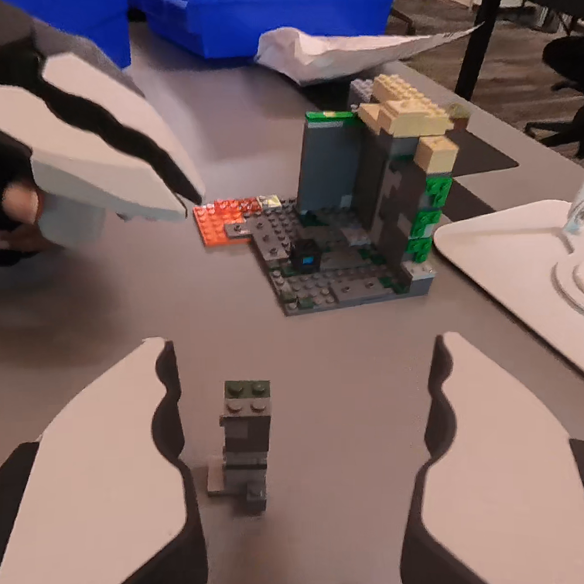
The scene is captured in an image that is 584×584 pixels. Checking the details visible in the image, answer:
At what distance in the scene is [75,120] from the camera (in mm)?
222

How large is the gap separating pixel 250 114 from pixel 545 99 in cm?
319.8

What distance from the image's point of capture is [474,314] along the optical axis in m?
0.297

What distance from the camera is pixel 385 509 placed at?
0.619 feet

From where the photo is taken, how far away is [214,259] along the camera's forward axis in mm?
322

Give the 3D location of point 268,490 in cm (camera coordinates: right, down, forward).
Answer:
(-0.9, 8.7, 19.2)

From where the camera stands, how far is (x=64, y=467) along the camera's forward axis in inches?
3.14

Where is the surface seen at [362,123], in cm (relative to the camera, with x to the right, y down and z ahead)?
(4.8, -10.6, 33.2)

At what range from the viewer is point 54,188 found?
7.67 inches

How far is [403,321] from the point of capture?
28.6 cm

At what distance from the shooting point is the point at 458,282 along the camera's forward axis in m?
0.323

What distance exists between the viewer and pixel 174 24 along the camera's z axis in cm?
62.0

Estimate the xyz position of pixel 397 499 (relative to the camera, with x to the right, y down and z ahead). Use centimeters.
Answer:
(4.7, 9.2, 19.3)
